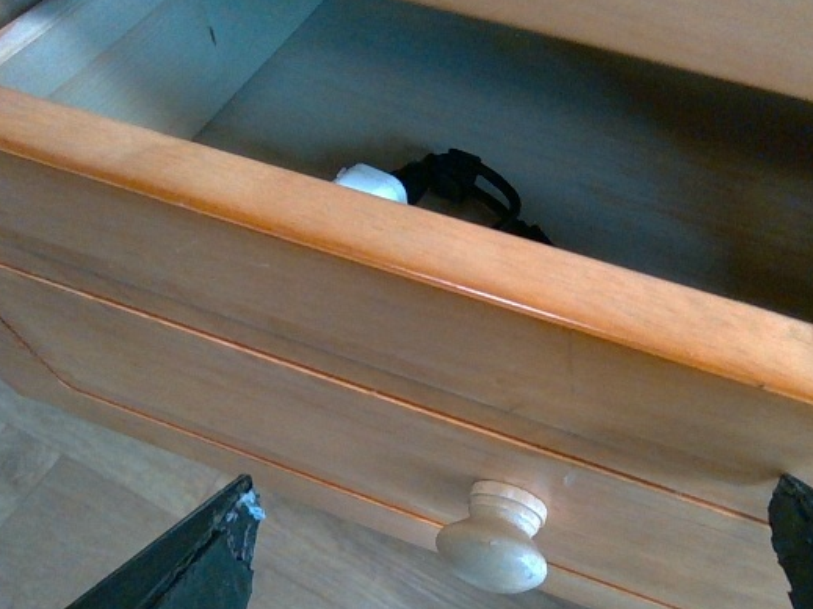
jaw tip to the small round pale knob distance (millimeters)	30
